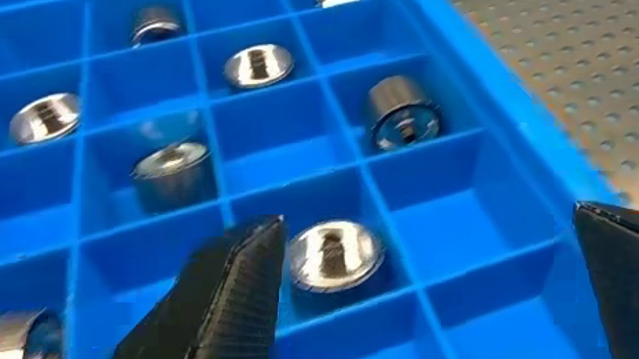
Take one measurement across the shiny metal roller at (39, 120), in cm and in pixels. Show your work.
True size ~ 3.1 cm
Endpoints: (9, 131), (78, 108)
Apparent size = sqrt((78 - 9)**2 + (131 - 108)**2) = 73 px
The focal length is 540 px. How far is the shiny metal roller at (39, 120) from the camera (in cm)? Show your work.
Distance from the camera = focal length * true size / apparent size = 540 * 3.1 / 73 = 22.9 cm
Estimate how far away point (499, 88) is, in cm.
20.1
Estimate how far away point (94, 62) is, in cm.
25.2
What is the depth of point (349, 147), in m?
0.213
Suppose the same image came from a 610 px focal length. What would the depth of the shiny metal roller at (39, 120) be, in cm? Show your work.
Distance from the camera = focal length * true size / apparent size = 610 * 3.1 / 73 = 25.9 cm
